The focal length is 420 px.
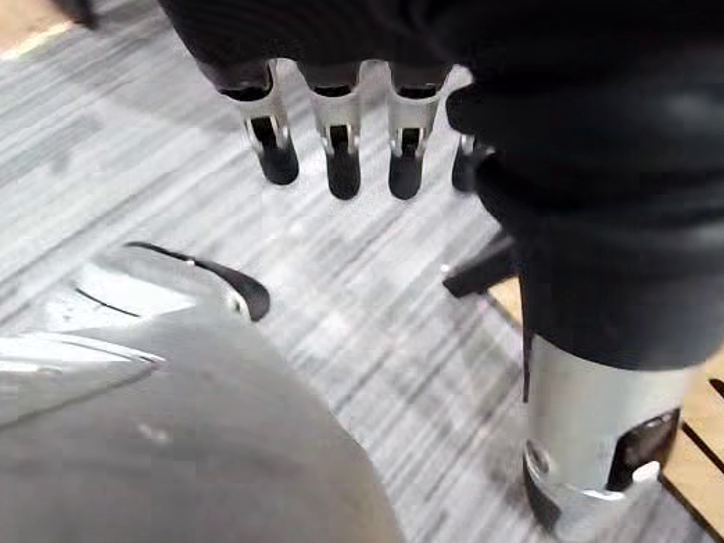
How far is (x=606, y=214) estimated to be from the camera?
2.25 inches

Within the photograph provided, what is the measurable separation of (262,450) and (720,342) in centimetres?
13.2

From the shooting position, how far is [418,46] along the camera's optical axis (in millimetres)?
84

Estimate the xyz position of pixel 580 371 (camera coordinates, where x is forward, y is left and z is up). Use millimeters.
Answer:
(75, -41, -19)

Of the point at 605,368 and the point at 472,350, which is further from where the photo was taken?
the point at 472,350

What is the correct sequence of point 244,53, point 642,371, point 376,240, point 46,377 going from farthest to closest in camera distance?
point 376,240 > point 46,377 > point 244,53 > point 642,371

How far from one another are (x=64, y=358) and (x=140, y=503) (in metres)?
0.095

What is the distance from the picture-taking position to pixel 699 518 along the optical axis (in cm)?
62.8

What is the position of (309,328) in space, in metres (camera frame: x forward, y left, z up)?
(0.595, 0.073, -0.081)

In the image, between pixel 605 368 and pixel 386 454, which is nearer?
pixel 605 368

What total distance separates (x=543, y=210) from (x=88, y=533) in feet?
0.380

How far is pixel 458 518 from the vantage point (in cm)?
54.7

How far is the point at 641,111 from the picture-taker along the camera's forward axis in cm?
4.8

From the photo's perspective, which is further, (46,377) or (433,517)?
(433,517)

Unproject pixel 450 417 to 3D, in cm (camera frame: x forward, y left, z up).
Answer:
(59.3, -12.8, -21.2)

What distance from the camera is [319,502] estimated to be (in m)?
0.132

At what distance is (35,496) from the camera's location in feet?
0.325

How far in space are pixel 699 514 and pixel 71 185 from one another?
1.062m

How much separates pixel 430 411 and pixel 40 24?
794 millimetres

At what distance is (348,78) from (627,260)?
0.106 metres

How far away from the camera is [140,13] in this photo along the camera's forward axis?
0.687 meters

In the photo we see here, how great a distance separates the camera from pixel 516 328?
66.6 centimetres

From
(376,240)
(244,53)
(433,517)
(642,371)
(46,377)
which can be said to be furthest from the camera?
(376,240)
